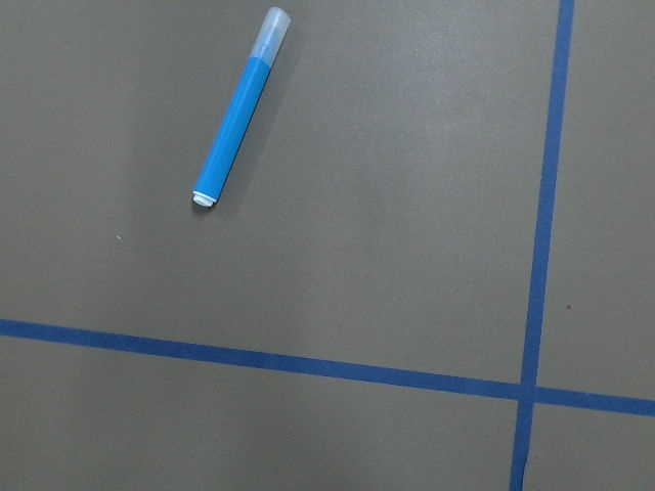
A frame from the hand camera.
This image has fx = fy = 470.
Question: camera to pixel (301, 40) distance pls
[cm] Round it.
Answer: The depth is 31 cm.

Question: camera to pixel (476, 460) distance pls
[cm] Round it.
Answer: The depth is 29 cm.

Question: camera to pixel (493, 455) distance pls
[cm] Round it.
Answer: The depth is 29 cm.

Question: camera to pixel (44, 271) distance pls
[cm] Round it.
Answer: The depth is 30 cm.

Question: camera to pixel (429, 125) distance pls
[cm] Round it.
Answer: The depth is 31 cm.

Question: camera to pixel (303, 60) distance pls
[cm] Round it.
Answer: The depth is 31 cm.

